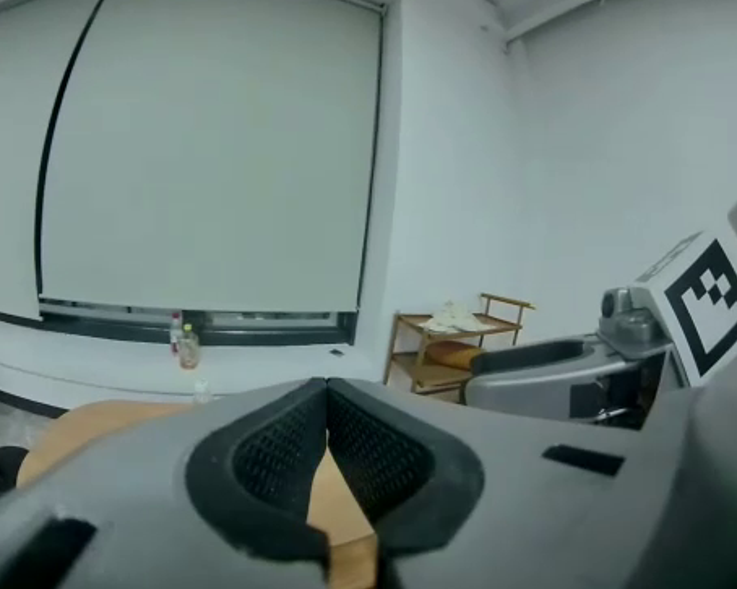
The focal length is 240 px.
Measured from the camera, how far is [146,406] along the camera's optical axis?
0.578 meters

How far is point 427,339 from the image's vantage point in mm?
1048

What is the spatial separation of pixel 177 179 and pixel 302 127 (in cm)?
66.4

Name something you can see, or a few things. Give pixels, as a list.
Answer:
- drawer (349, 560)

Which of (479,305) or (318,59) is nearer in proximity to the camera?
(318,59)

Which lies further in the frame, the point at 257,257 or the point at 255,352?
the point at 255,352

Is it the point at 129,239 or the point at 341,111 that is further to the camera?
the point at 341,111

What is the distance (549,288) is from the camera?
147.2 centimetres

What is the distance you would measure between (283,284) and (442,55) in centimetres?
163.4

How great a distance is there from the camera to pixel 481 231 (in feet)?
4.749

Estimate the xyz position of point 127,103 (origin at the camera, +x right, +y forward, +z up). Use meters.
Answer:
(-1.090, 0.586, 0.868)

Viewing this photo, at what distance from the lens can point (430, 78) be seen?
1059 mm

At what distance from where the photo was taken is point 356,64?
104.7 centimetres

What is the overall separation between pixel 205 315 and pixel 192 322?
0.467 feet

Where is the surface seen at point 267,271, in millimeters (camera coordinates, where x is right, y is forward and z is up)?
(-496, 1133, 105)

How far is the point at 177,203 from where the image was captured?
851 millimetres

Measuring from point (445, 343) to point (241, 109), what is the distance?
62.30 inches

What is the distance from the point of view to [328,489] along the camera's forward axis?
0.528 m
